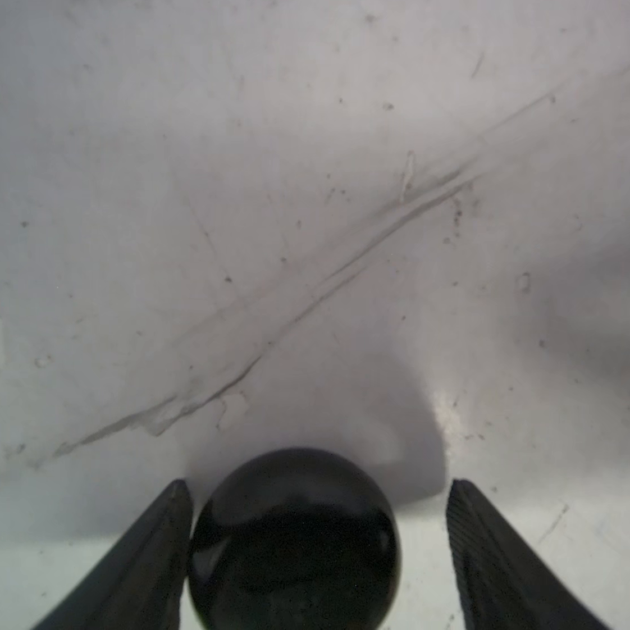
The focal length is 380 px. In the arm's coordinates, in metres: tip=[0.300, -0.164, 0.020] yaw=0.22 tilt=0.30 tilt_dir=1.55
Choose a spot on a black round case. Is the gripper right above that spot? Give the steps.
Black round case: at (293, 539)
Going straight down, the gripper lands at: (325, 502)
Error right in the picture: about -0.009 m
Error up in the picture: about 0.003 m
Picture right, in the arm's axes = (cos(yaw), sin(yaw)) = (cos(0.22), sin(0.22)) = (0.976, 0.218)
Picture up, in the arm's axes = (-sin(yaw), cos(yaw)) = (-0.218, 0.976)
Move = error right * picture right + error up * picture up = -0.009 * (0.976, 0.218) + 0.003 * (-0.218, 0.976) = (-0.009, 0.001) m
New position = tip + move = (0.300, -0.164) + (-0.009, 0.001) = (0.291, -0.163) m
Distance to move = sqrt((-0.009)^2 + 0.001^2) = 0.009 m
Lined up (within 0.02 m)? 0.009 < 0.02, so yes
